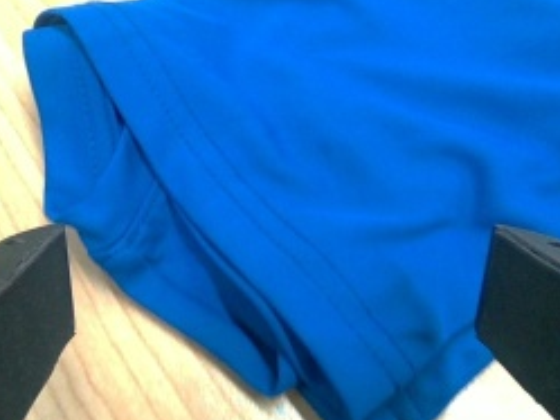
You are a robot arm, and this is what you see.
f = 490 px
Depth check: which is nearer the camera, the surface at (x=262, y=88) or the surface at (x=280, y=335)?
the surface at (x=280, y=335)
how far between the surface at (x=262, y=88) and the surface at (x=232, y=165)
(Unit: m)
about 0.036 m
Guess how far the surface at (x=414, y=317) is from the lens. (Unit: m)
about 0.120 m
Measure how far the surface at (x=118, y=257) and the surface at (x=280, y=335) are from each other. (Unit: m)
about 0.047 m
